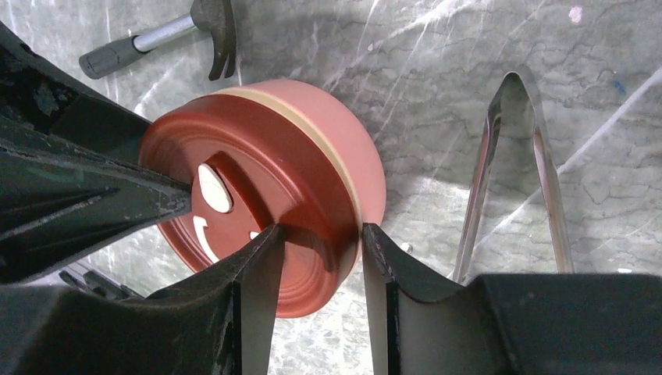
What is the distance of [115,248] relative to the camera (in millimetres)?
413

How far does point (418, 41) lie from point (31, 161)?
0.512ft

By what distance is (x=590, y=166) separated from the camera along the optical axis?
135mm

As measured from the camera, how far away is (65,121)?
0.523 feet

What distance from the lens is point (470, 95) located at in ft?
0.477

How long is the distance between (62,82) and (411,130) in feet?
0.534

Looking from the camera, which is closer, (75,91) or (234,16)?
(75,91)

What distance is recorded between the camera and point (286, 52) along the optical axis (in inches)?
7.14

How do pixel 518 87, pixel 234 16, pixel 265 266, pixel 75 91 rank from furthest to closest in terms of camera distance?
1. pixel 234 16
2. pixel 75 91
3. pixel 518 87
4. pixel 265 266

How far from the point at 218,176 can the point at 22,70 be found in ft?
0.312

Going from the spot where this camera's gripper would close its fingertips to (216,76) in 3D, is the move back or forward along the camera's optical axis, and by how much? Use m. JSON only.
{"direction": "forward", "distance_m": 0.044}

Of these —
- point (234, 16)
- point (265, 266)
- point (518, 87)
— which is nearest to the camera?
point (265, 266)

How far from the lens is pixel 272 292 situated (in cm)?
11.7

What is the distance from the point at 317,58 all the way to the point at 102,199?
0.386 ft

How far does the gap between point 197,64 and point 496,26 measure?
0.175 metres

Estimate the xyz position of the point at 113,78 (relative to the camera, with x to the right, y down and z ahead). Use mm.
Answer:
(-178, -86, 267)

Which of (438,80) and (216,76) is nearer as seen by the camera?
(438,80)

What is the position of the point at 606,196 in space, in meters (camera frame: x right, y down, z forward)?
(0.109, 0.004, 0.136)

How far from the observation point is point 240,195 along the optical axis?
140mm

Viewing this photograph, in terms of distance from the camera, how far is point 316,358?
29.4 cm

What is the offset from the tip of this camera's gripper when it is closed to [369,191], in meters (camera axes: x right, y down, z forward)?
(0.020, -0.016, 0.004)

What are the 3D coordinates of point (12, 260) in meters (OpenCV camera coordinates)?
(-0.126, 0.029, 0.130)

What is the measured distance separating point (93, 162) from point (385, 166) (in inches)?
5.14

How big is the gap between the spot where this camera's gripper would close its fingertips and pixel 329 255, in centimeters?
1.8

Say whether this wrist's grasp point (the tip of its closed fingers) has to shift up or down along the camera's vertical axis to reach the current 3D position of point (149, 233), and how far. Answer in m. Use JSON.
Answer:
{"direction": "down", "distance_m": 0.031}

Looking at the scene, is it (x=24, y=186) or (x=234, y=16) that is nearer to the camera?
(x=24, y=186)

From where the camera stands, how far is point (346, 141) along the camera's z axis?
0.489 feet
